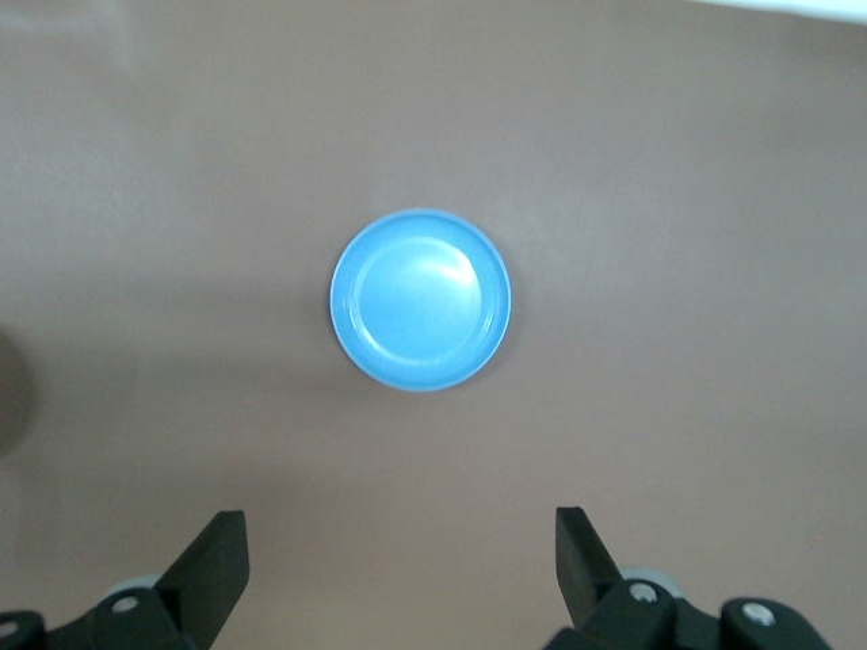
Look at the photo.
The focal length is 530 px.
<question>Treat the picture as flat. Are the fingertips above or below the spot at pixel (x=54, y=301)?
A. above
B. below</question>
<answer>B.</answer>
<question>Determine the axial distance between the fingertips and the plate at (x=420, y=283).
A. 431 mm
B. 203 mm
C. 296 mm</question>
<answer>A.</answer>
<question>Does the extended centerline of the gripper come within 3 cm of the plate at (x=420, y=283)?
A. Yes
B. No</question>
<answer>B.</answer>
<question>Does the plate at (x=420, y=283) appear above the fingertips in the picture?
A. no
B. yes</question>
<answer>B.</answer>
